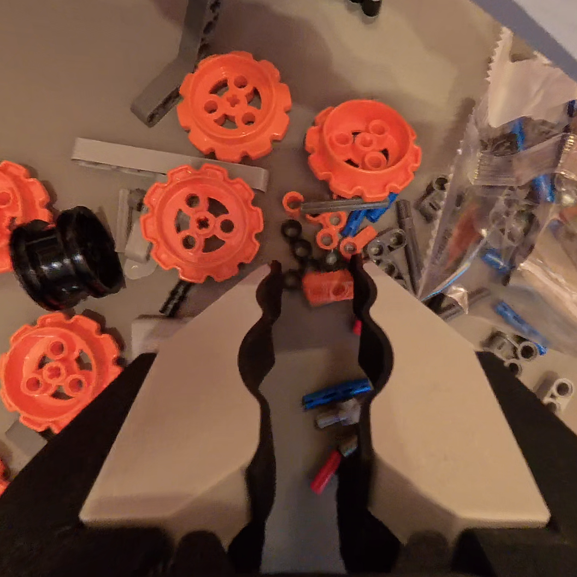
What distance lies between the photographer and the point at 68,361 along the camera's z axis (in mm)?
154

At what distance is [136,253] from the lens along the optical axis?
16.3cm

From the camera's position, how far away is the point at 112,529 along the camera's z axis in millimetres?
62

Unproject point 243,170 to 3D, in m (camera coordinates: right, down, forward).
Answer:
(-0.015, -0.041, 0.161)

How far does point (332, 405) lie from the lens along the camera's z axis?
155mm

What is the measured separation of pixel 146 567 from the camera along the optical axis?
0.058 meters

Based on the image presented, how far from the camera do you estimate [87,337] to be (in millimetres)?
154

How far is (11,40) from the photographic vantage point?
179 millimetres

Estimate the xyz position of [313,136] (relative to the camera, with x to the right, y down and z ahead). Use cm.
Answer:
(0.9, -5.1, 15.4)

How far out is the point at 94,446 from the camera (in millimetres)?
74

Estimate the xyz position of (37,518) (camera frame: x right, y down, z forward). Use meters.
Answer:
(-0.035, 0.033, 0.063)

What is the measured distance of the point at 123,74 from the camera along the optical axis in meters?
0.175
